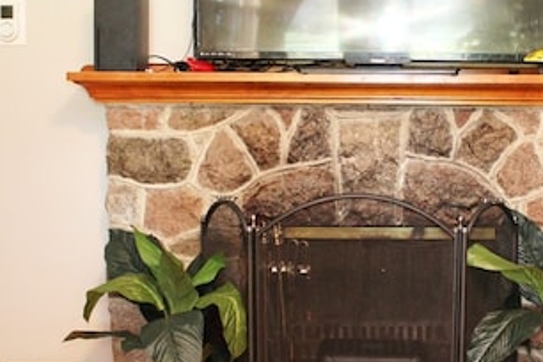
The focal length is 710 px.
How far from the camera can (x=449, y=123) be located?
239 cm

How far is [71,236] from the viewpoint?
2.78 meters

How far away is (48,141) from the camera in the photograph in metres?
2.77

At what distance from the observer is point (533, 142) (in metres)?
2.35

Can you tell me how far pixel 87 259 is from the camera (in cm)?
277

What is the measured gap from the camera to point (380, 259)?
229 cm

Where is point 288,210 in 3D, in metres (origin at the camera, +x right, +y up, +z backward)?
(0.06, -0.10, -2.42)

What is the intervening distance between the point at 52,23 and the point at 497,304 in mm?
1872

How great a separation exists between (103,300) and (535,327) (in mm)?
1564

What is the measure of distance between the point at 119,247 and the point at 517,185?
1.37 metres

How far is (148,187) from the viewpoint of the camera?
8.45 feet

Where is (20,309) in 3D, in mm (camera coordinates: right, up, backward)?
(-923, -483, -2825)

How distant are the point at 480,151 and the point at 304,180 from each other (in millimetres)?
617

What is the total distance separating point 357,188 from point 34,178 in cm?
120

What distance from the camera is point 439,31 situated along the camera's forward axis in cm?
239

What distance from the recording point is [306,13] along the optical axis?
96.7 inches

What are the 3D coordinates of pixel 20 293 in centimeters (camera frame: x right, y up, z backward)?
(-92, -42, -282)

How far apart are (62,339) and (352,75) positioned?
145cm
